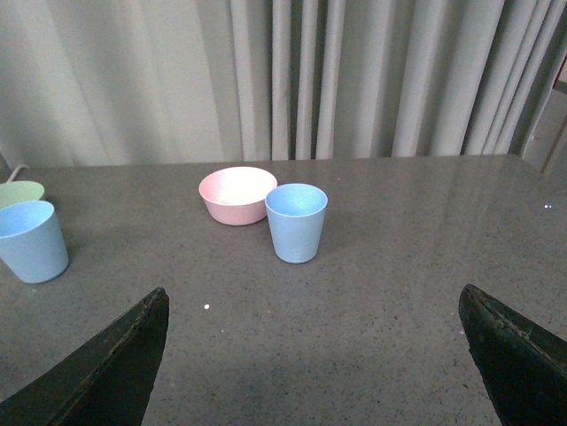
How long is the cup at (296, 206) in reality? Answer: Around 103 millimeters long.
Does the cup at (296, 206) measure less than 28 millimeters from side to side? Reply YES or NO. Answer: NO
